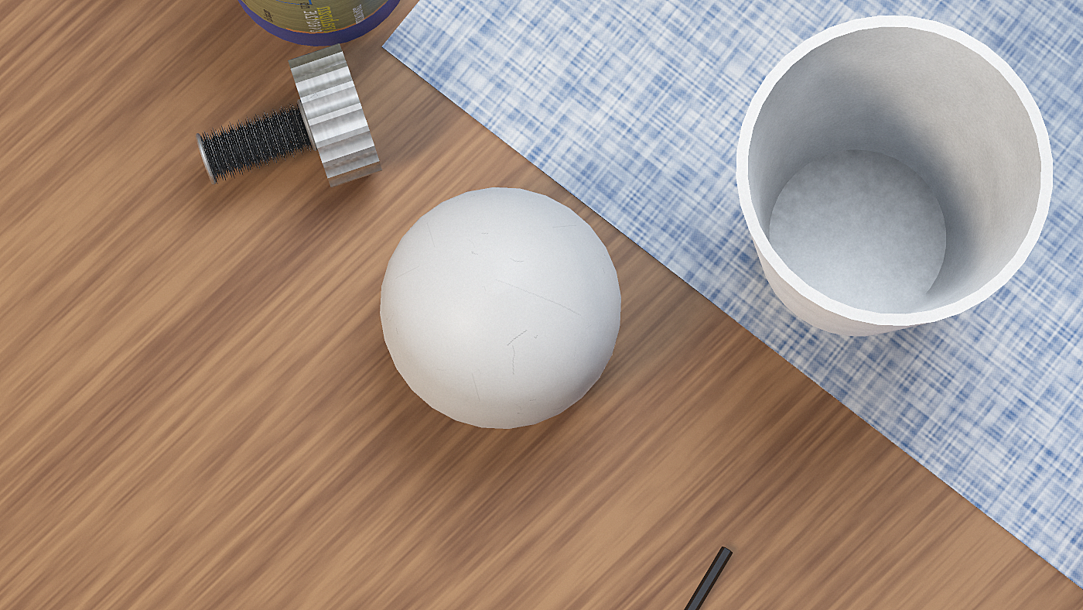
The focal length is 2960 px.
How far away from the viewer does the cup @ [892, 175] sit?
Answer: 33.6 inches from the camera.
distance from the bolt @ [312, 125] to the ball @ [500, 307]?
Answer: roughly 3.2 inches
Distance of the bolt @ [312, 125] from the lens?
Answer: The depth is 32.4 inches.
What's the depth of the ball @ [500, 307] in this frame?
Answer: Roughly 30.9 inches from the viewpoint.
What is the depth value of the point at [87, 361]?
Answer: Close to 33.5 inches.
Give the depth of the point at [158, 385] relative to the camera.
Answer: It's roughly 33.4 inches from the lens.
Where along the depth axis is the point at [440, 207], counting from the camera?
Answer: About 31.9 inches from the camera.
